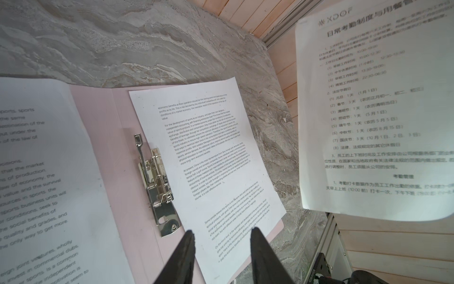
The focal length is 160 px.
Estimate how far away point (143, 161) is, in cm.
21.4
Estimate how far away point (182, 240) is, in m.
0.083
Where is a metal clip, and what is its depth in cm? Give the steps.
Position in the image: (152, 169)
Edge pixels: (145, 186), (167, 180)
Span in pixels = √((167 - 145)² + (186 - 180)²) = 23 px
Actual span ≈ 2.9 cm
Distance from the camera = focal length × actual span / span in pixels = 160 × 2.9 / 23 = 20.2 cm
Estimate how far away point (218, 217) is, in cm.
27.4
